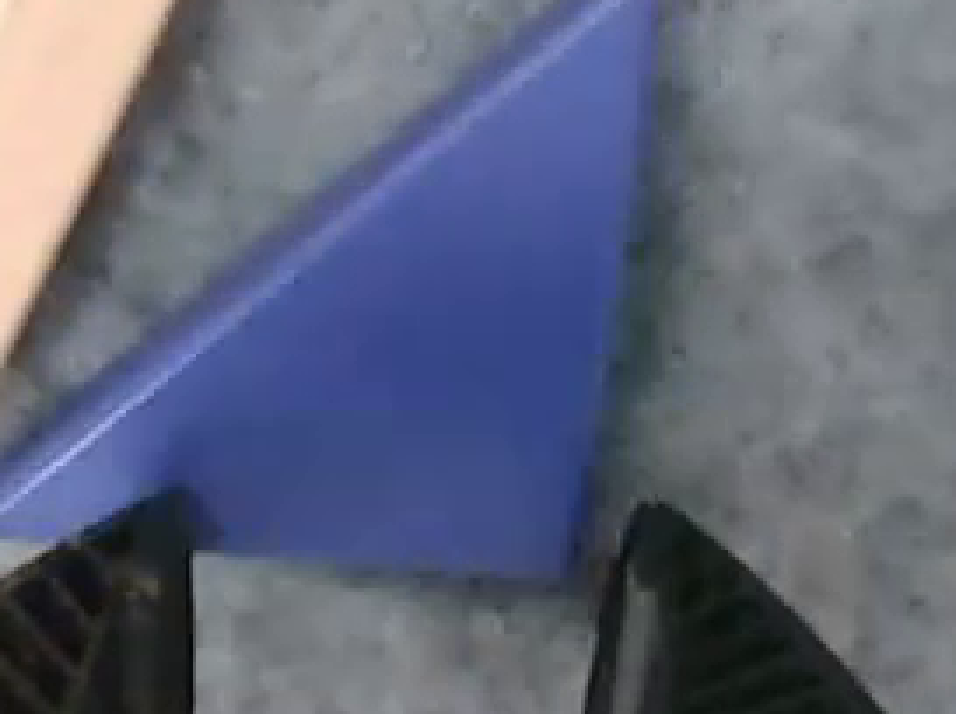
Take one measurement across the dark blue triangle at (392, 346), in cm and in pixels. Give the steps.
Physical size ≈ 3.3 cm
Edge pixels: (291, 223), (571, 564)
Size in pixels = √((571 − 291)² + (564 − 223)²) = 441 px
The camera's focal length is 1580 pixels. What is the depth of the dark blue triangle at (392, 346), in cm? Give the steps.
Distance = focal length × physical size ÷ size in pixels = 1580 × 3.3 ÷ 441 = 11.8 cm
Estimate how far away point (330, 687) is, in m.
0.13
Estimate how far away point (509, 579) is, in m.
0.13
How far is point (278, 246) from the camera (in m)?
0.11
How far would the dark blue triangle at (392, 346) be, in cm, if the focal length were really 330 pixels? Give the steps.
Distance = focal length × physical size ÷ size in pixels = 330 × 3.3 ÷ 441 = 2.5 cm
